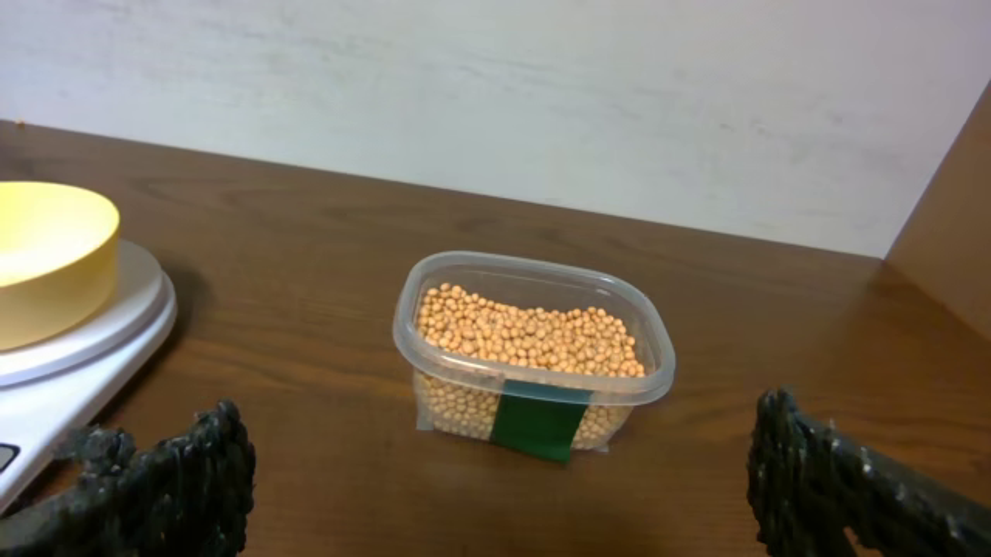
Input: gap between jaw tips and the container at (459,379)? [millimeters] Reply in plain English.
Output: From the end effector fingertips to the container at (459,379) it is 156 millimeters.
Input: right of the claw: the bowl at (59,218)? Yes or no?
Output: No
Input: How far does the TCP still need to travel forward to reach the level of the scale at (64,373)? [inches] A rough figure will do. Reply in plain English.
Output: Projected onto the approach axis, the distance from the fingertips to the scale at (64,373) comes to 6 inches.
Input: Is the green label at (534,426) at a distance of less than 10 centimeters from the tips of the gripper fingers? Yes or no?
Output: No
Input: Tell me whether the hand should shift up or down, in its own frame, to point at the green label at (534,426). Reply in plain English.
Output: In the gripper's own frame, the vertical direction toward the green label at (534,426) is down.
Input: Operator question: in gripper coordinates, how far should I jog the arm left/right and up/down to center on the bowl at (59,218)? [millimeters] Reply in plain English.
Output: To line the gripper up with the bowl at (59,218) in its own frame, it should move 267 millimeters left and 24 millimeters down.
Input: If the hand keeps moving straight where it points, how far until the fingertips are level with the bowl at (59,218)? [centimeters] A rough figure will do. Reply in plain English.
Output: The forward offset of the bowl at (59,218) from the gripper's fingertips along the tool axis is 22 centimeters.
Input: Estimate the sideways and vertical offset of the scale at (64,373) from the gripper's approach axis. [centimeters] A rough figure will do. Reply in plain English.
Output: The sideways and vertical offset from the gripper's axis to the scale at (64,373) is 23 centimeters left and 9 centimeters down.
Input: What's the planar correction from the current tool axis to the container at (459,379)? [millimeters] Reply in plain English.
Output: The alignment correction needed for the container at (459,379) in the tool frame is 16 millimeters left and 79 millimeters down.
